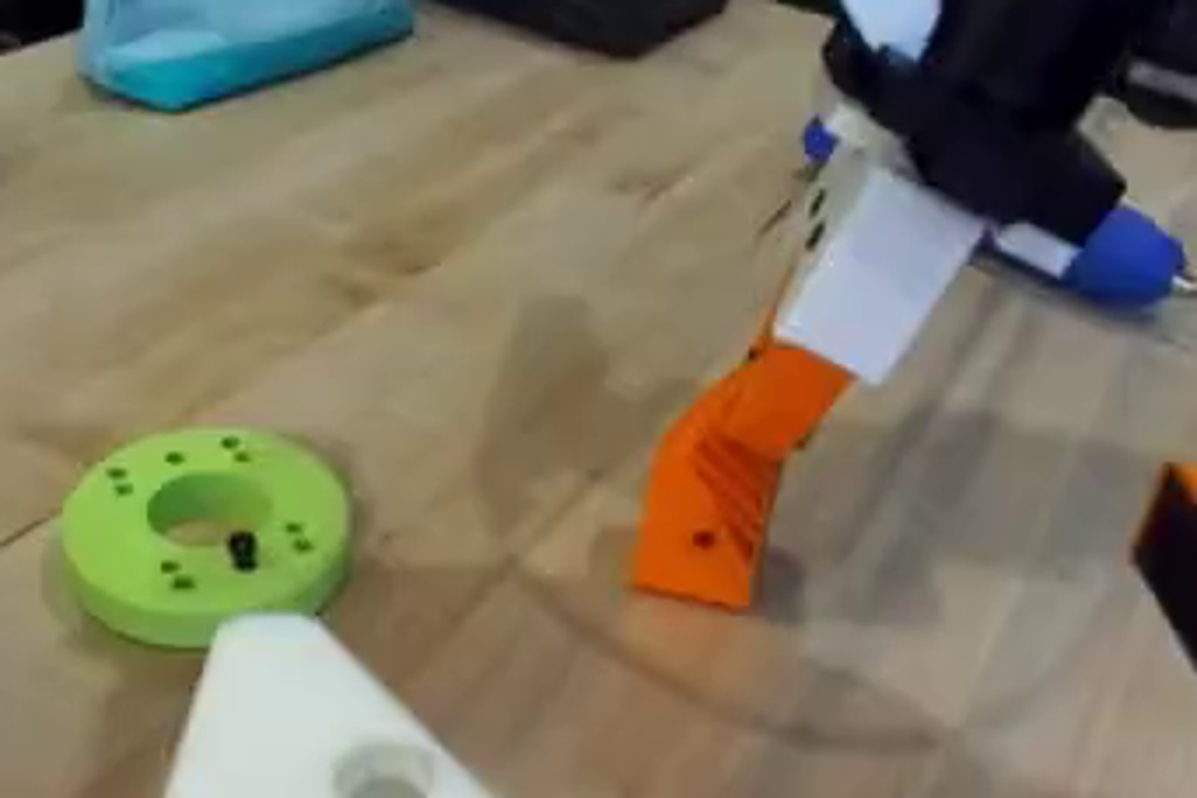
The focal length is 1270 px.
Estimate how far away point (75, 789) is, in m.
0.335
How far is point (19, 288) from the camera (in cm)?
52.3
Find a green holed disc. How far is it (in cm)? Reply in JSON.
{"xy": [208, 516], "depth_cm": 41.8}
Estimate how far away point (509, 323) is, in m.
0.545
